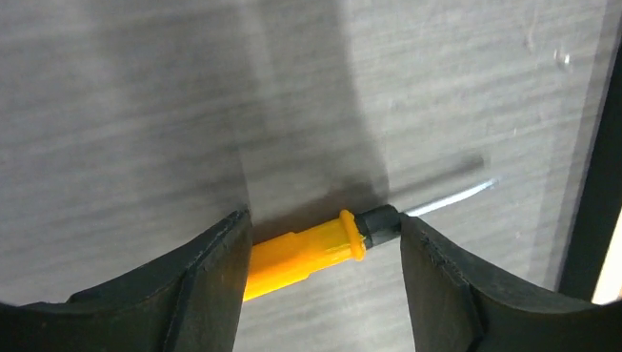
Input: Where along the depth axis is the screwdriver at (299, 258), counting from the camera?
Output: 14.7 centimetres.
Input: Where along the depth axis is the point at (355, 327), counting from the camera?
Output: 19.5 centimetres.
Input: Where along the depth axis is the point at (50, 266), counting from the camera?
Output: 14.3 centimetres.
